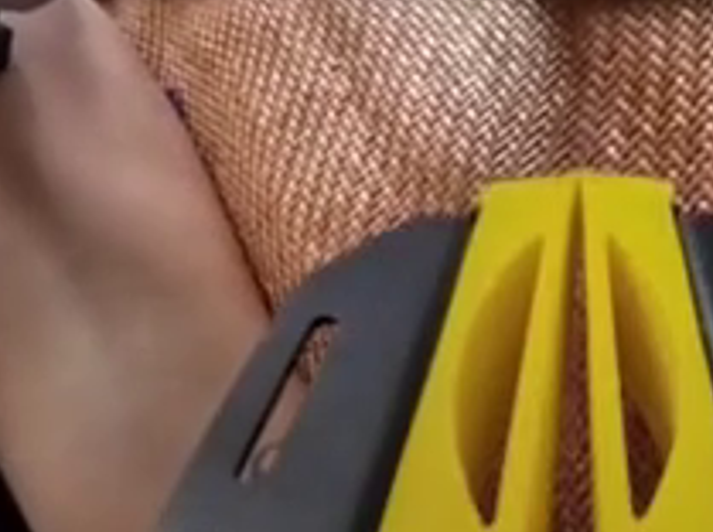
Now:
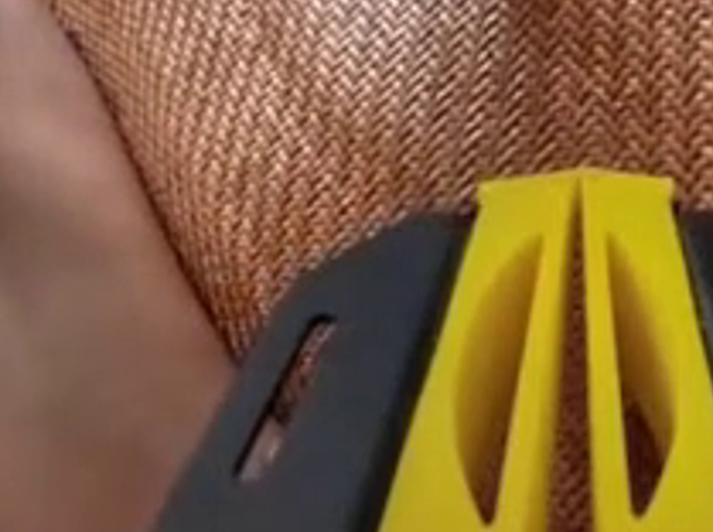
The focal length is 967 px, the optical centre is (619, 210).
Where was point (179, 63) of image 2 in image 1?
[273, 114]
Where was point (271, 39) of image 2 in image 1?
[359, 91]
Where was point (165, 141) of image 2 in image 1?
[257, 186]
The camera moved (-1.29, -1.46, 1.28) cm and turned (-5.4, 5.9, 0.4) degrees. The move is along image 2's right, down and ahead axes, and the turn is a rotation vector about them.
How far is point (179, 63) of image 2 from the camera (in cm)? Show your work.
Match in image 1: (273, 114)
Lens distortion: too large to triangulate
Depth by eye ~ 32.0 cm
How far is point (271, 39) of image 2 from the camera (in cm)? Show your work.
Match in image 1: (359, 91)
Lens distortion: too large to triangulate
Depth by eye ~ 29.9 cm
